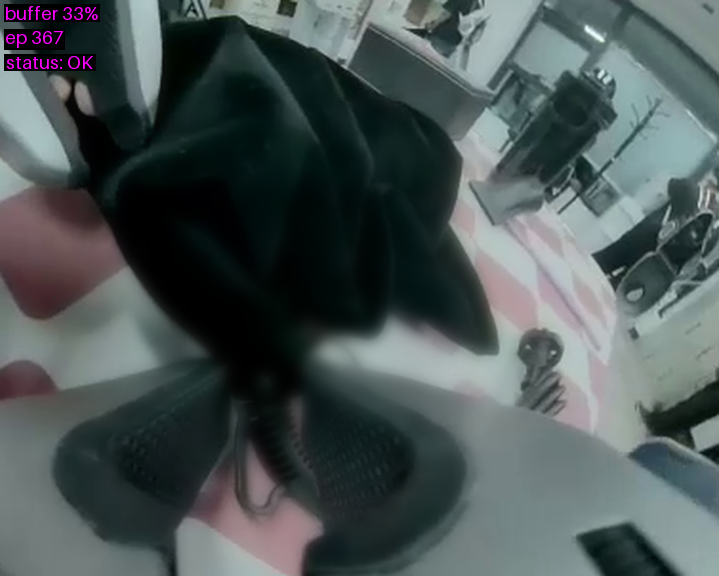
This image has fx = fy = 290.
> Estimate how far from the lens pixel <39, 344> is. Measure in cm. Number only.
7.4
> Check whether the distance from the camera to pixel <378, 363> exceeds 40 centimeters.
nope
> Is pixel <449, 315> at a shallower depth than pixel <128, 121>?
nope
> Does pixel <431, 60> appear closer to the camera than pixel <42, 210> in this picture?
nope
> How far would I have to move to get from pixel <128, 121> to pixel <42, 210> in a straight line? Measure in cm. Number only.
8.4
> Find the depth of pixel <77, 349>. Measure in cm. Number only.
8.4
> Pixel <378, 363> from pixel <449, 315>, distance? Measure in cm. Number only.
4.8
